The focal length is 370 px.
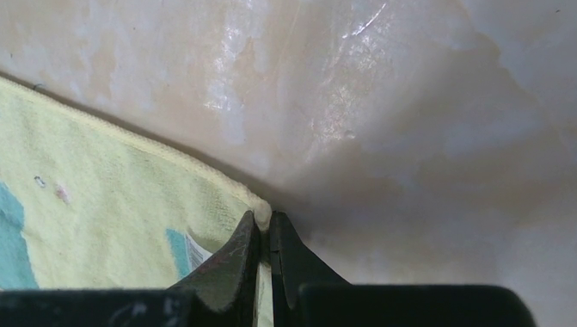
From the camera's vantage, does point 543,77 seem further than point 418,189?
No

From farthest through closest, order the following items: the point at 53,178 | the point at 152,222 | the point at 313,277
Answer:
the point at 53,178
the point at 152,222
the point at 313,277

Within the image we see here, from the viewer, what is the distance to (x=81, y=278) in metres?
0.264

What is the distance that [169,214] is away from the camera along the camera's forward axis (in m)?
0.185

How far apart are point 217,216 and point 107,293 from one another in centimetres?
13.5

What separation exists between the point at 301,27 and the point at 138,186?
122 mm

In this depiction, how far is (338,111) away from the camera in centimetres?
12.1

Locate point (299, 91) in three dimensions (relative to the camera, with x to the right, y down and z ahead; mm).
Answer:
(4, -24, 125)

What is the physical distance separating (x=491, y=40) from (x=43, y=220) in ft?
0.951

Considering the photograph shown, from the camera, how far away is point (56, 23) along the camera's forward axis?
0.172 metres

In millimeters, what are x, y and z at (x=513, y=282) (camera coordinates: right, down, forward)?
(70, 37, 115)

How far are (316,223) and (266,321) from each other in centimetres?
6.0

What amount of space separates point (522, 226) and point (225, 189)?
0.347 feet

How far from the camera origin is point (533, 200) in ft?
0.340

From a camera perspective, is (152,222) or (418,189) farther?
(152,222)

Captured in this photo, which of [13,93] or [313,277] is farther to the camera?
[13,93]

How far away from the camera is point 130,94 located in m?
0.166

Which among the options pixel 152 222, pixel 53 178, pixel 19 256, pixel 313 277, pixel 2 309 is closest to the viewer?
pixel 2 309

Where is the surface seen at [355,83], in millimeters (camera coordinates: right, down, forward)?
(21, -25, 115)

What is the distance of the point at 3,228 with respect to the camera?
304 mm

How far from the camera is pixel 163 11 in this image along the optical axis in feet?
0.458

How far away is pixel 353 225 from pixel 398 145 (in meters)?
0.036

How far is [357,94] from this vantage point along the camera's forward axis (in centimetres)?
11.6
